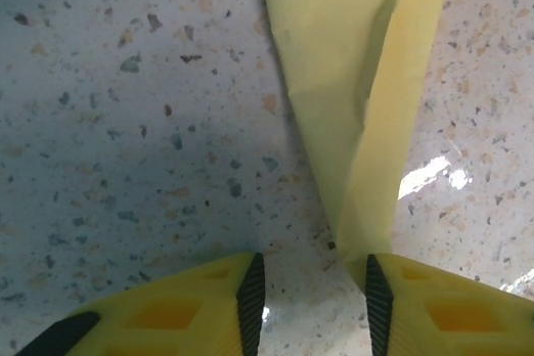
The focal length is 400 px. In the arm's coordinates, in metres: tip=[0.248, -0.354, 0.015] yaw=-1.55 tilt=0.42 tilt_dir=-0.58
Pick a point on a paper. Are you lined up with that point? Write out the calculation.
Paper: pixel (351, 34)
Spot straight below the gripper: (311, 264)
Gap right in the image ≈ 0.008 m
Gap up in the image ≈ 0.055 m
Image right, in the arm's axes = (cos(yaw), sin(yaw)) = (cos(-1.55), sin(-1.55)) = (0.021, -1.000)
Image up, in the arm's axes = (-sin(yaw), cos(yaw)) = (1.000, 0.021)
Move = gap right × image right + gap up × image up = 0.008 × (0.021, -1.000) + 0.055 × (1.000, 0.021) = (0.055, -0.007) m
Target = tip + move = (0.248, -0.354) + (0.055, -0.007) = (0.303, -0.361) m
Length of the move = √(0.055² + (-0.007)²) = 0.055 m
Lined up (within 0.02 m)? 0.055 ≥ 0.02, so no
